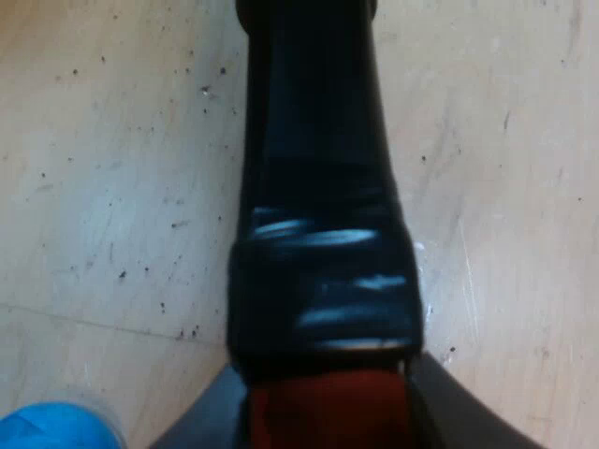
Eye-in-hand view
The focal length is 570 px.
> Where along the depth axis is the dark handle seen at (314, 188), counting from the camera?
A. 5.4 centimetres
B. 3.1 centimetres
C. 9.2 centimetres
C
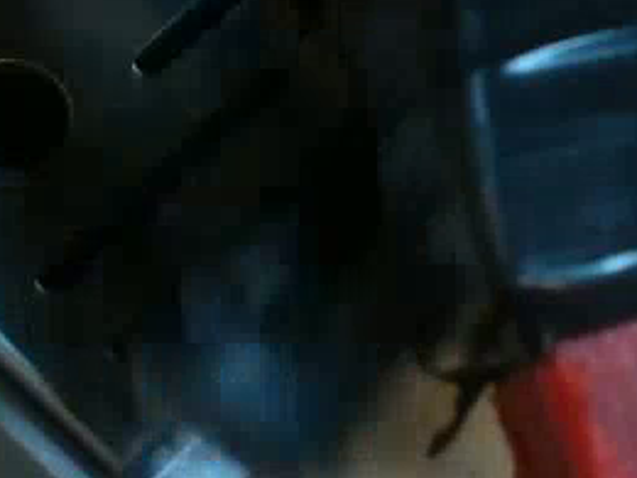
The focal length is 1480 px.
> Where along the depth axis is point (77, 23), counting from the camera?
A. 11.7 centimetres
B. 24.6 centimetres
B
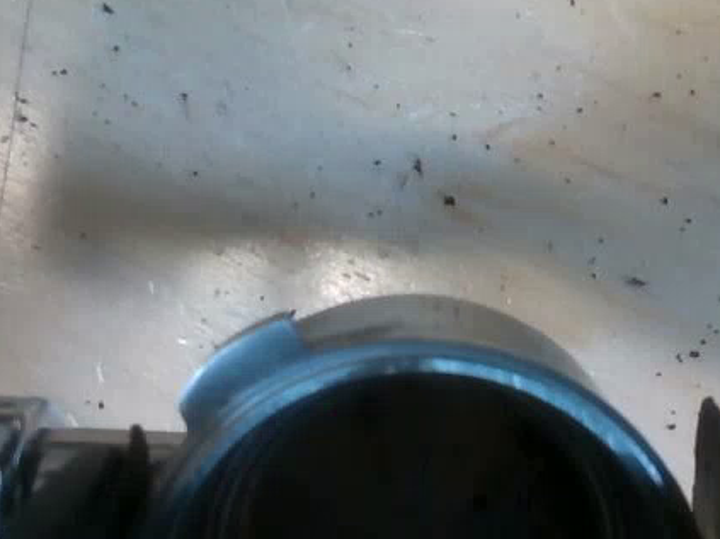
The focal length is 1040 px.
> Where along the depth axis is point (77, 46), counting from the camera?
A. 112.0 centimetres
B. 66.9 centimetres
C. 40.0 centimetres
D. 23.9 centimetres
D
